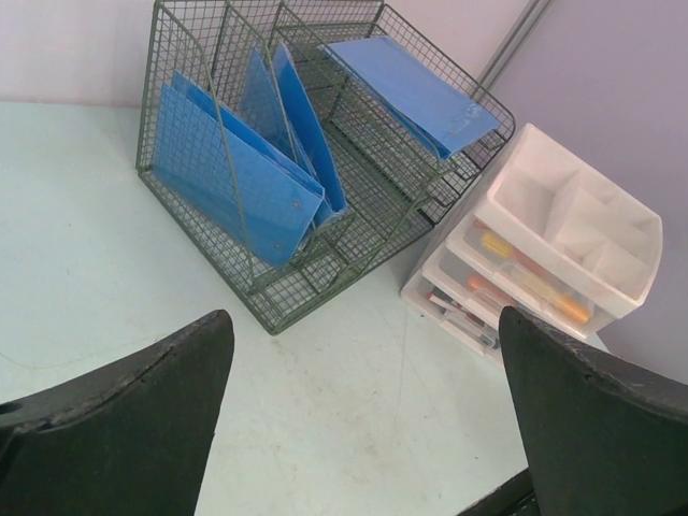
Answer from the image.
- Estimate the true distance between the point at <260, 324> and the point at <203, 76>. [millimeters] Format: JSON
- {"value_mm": 355}
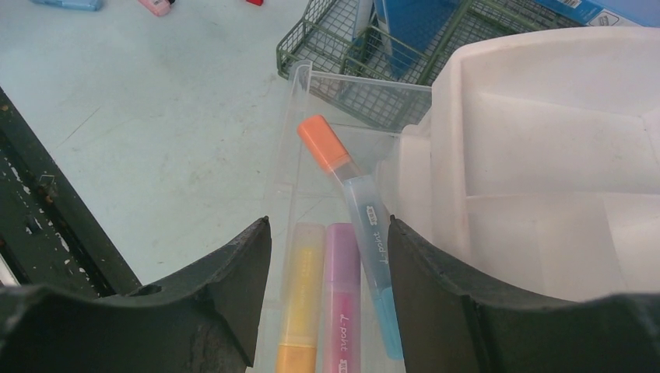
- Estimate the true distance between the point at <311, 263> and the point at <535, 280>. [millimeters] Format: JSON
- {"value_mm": 127}
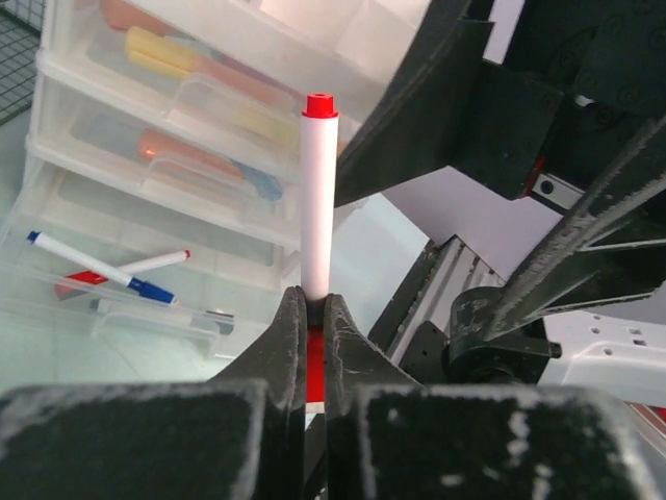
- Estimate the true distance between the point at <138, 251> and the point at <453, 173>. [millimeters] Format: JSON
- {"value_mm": 450}
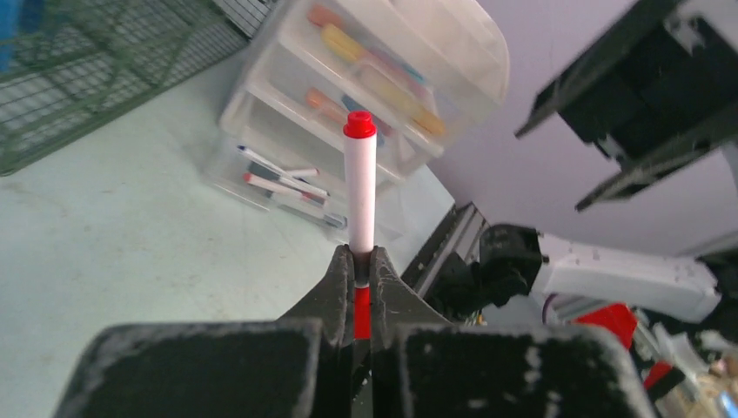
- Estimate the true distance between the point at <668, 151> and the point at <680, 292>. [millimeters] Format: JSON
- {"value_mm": 276}
